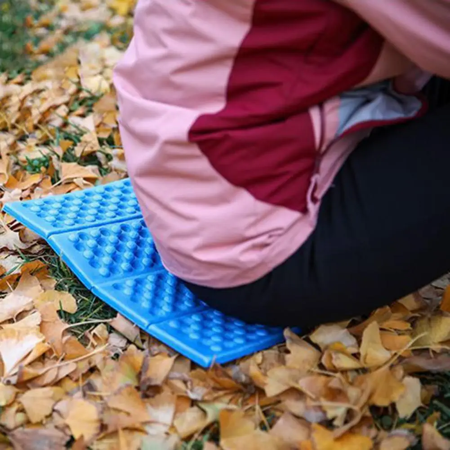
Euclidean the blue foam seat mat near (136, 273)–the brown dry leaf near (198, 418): 0.26 m
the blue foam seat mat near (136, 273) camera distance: 1.40 m
